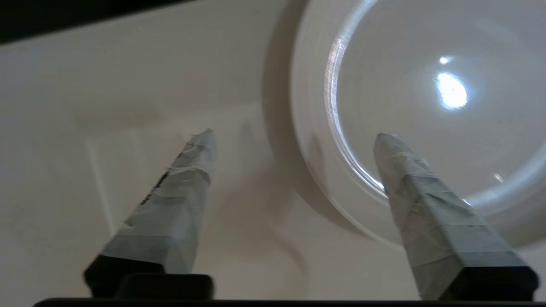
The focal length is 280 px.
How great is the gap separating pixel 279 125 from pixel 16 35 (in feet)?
0.555

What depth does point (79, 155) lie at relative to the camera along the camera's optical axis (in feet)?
0.594

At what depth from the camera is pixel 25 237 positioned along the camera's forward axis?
0.192m

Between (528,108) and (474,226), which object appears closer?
(474,226)

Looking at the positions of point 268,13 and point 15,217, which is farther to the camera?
point 15,217

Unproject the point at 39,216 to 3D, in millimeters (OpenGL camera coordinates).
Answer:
(-161, -41, -189)

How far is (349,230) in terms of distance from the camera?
0.615 feet

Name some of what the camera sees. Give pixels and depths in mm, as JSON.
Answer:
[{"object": "plate", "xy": [426, 106], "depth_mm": 174}]

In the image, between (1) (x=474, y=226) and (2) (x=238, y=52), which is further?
(2) (x=238, y=52)

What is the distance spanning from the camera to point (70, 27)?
0.167 meters

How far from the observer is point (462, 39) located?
167mm

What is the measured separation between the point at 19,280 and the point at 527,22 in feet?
1.232

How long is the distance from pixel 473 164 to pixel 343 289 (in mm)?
121

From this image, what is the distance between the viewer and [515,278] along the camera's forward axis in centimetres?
6.4

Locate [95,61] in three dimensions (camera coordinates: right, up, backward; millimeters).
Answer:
(-110, 59, -170)

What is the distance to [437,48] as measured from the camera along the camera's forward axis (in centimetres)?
16.8

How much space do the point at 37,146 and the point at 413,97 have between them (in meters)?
0.245

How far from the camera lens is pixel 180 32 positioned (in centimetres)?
16.7
